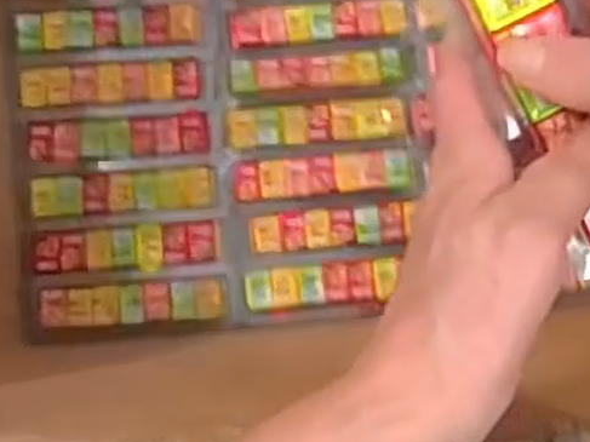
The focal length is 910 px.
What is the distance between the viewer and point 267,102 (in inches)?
24.77

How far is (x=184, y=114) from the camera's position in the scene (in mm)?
634

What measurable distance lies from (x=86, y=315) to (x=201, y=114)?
0.506 feet

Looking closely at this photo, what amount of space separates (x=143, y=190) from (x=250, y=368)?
0.24 meters

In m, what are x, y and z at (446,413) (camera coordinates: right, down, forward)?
(0.042, 0.053, 0.253)

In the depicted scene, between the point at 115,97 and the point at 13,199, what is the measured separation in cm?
9.5

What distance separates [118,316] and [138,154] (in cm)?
11.0

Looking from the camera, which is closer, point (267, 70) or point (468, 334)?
point (468, 334)

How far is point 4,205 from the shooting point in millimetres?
624

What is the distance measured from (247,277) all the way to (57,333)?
13.0 cm

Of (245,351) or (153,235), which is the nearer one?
(245,351)

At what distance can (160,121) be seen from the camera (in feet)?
2.09

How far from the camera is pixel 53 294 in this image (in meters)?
0.63

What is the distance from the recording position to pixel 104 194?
637 mm

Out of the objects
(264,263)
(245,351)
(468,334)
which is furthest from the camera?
(264,263)

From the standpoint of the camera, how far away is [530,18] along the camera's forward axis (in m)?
0.29

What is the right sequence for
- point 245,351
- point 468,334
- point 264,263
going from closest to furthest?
point 468,334
point 245,351
point 264,263

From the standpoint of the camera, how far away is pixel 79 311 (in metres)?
0.63

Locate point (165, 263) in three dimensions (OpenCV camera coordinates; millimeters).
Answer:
(-86, 28, 631)

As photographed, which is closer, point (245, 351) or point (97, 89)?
point (245, 351)

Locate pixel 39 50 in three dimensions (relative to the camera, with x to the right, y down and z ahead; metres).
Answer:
(-0.175, -0.118, 0.642)

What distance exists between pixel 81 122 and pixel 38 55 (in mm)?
56

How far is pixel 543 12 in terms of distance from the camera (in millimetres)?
293
